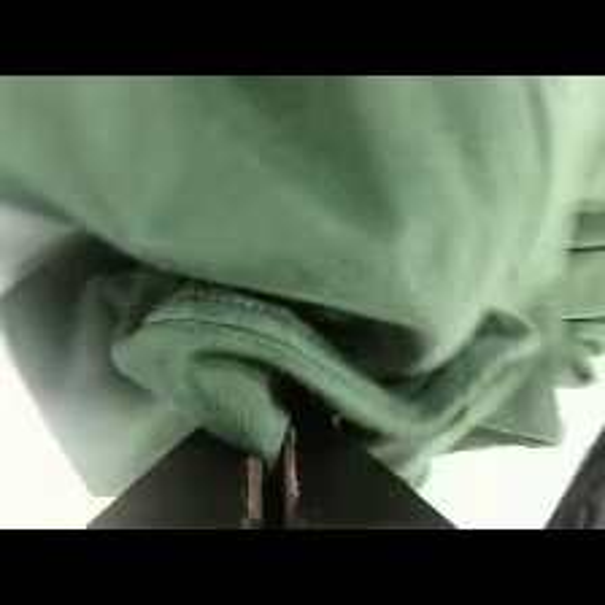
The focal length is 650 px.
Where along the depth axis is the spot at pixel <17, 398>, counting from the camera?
It's 0.177 metres away.

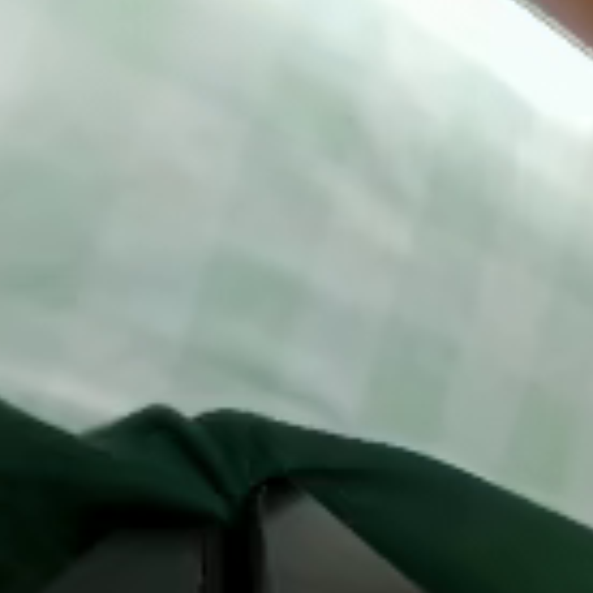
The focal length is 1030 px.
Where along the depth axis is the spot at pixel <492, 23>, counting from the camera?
It's 0.401 metres away.

